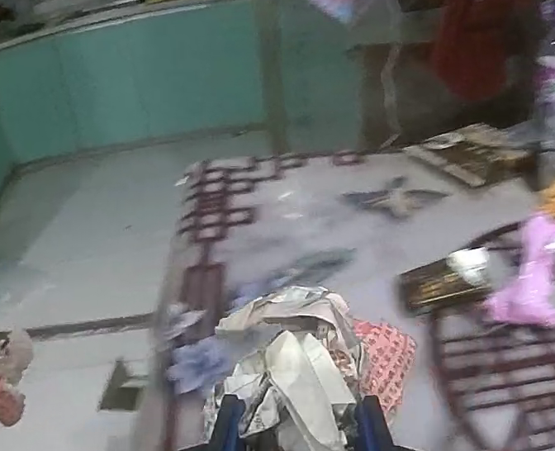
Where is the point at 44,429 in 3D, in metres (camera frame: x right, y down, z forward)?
(-0.655, 0.543, 1.217)

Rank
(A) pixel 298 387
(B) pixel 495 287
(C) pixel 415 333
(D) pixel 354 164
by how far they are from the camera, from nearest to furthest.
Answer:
1. (A) pixel 298 387
2. (C) pixel 415 333
3. (B) pixel 495 287
4. (D) pixel 354 164

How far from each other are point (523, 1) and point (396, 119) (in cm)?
43.5

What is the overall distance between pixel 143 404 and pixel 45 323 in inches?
54.13

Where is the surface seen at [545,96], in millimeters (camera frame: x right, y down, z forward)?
(323, -167, 547)

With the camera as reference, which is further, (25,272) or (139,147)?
(139,147)

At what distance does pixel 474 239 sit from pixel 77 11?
2.774 metres

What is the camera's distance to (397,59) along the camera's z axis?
1.134m

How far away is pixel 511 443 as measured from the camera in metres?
0.328

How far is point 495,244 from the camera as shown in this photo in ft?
1.748

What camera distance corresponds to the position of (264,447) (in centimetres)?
10.9

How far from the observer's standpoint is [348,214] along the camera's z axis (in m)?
0.603

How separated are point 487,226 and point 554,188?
0.351ft

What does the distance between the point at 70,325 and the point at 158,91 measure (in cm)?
142.0

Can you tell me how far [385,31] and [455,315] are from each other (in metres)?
0.849

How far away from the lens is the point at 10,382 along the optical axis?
18.0 centimetres

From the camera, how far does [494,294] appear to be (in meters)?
0.455

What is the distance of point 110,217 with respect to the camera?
6.891ft

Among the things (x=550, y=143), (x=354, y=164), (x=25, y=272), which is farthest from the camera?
(x=25, y=272)

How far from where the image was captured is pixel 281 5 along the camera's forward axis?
106.2 cm

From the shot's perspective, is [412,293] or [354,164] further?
[354,164]

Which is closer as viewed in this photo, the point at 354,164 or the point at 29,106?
the point at 354,164

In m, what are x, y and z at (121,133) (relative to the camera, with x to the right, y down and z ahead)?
(-0.842, -0.512, 2.646)
